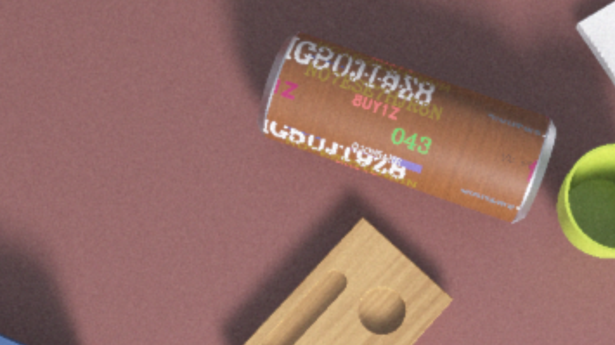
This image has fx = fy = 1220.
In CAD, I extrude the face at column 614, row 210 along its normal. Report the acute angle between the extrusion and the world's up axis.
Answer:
0°
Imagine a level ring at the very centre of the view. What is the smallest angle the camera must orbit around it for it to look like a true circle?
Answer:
12°
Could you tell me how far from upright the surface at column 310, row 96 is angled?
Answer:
74°
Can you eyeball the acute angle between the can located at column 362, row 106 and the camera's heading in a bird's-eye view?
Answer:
66°
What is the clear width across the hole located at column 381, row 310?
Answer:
2.3 cm
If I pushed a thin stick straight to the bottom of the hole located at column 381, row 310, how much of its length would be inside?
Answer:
0.6 cm
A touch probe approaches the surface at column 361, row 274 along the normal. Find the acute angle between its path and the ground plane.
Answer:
90°
